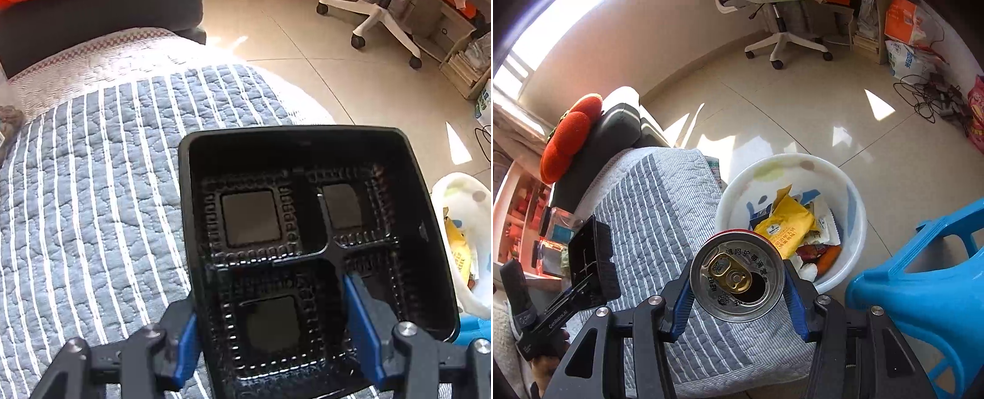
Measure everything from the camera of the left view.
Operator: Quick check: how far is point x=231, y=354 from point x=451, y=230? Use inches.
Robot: 13.3
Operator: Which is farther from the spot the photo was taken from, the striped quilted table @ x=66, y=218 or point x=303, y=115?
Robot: point x=303, y=115
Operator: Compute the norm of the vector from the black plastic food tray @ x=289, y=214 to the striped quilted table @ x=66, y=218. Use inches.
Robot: 8.7
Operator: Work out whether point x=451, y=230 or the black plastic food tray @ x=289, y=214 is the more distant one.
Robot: point x=451, y=230
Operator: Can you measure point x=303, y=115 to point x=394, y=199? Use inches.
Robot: 8.4
